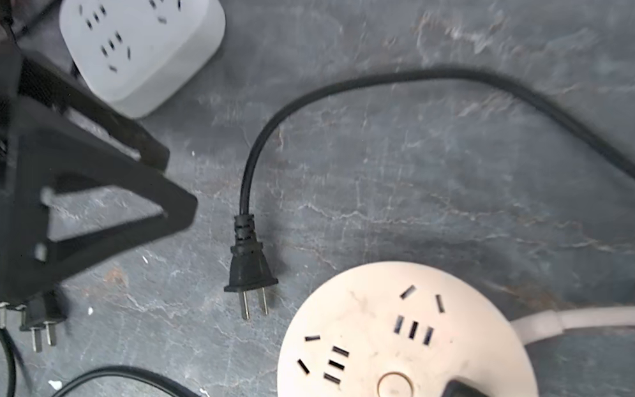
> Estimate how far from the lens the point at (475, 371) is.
190 millimeters
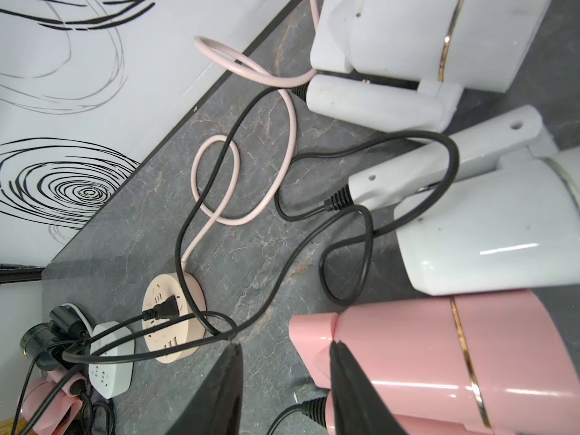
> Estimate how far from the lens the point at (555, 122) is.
166 millimeters
